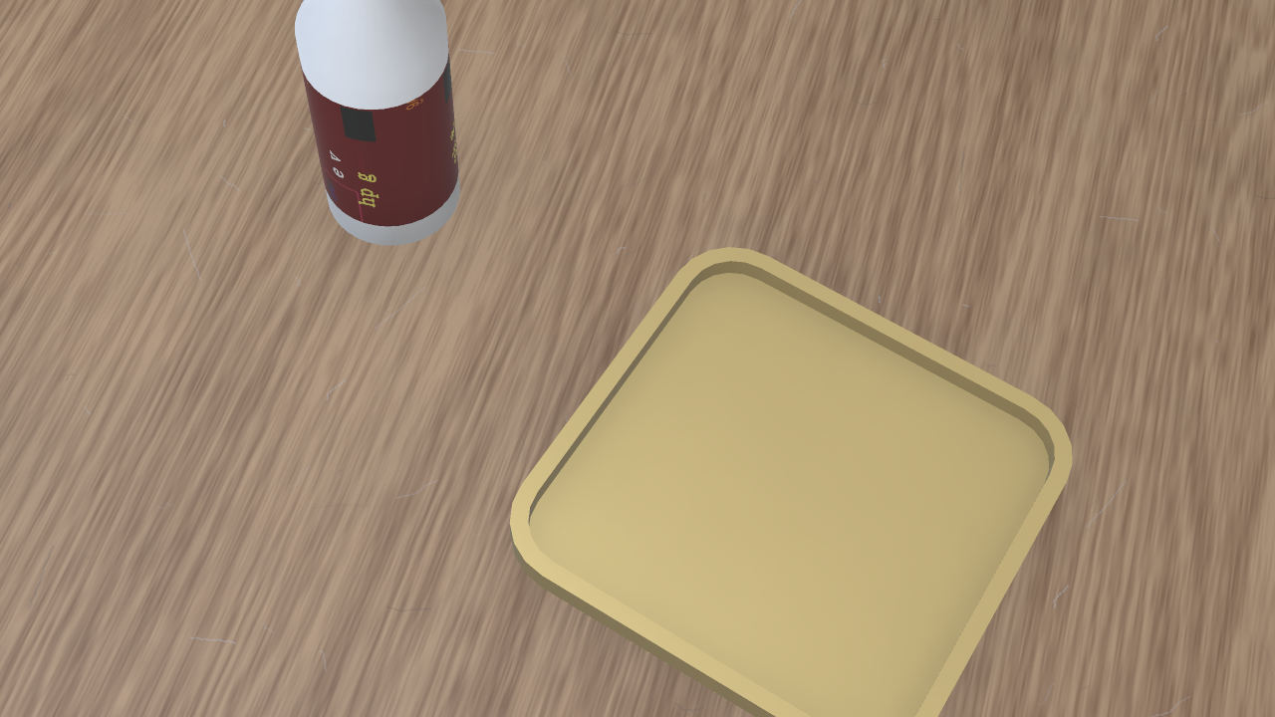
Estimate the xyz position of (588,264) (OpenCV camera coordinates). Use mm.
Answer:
(-22, -42, 748)

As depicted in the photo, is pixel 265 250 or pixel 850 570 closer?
pixel 850 570

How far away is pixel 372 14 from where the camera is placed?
0.638 meters

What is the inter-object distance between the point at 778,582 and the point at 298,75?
0.331 meters

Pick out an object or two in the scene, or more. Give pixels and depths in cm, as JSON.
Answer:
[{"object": "tray", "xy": [792, 496], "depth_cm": 69.2}]

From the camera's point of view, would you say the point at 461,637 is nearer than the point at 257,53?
Yes

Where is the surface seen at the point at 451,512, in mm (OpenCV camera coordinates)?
(-75, 62, 685)

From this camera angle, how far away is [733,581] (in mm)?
672

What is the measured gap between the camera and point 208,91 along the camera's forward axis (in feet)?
2.582

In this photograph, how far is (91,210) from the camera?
2.464 feet

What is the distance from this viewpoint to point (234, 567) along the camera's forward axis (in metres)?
0.669

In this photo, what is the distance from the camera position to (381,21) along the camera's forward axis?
64.0 centimetres

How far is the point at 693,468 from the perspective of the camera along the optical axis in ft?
2.285

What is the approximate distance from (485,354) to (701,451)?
10.2 centimetres

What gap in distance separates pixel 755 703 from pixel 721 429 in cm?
12.2

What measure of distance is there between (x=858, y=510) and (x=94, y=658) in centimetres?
30.5

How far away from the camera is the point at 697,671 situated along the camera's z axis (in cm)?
64.5

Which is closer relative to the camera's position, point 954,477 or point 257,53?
point 954,477
